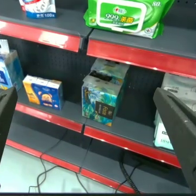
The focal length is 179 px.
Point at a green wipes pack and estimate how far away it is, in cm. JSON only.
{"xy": [125, 16], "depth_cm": 42.0}
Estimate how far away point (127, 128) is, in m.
0.724
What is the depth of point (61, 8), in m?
0.574
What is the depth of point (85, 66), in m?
0.875
